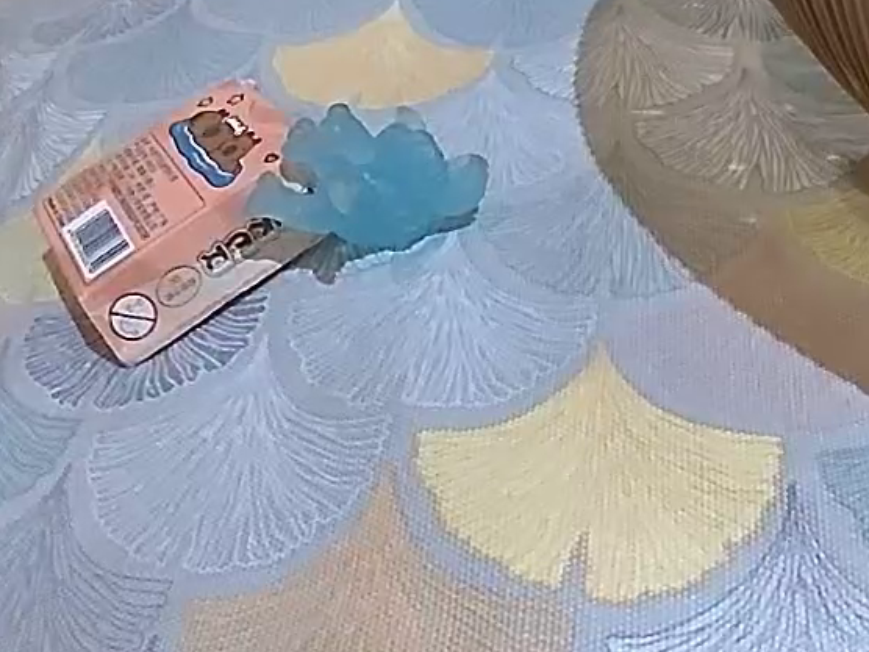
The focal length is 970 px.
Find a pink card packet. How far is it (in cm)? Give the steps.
Pixel: (153, 232)
Edge pixels: (62, 295), (275, 164)
Size in pixels = √((275 - 62)² + (295 - 164)²) = 250 px
True size ≈ 4.9 cm
Depth = focal length × true size / size in pixels = 970 × 4.9 / 250 = 19.0 cm
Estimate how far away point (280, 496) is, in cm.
15.7
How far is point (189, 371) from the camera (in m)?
0.180
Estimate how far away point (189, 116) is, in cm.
19.8
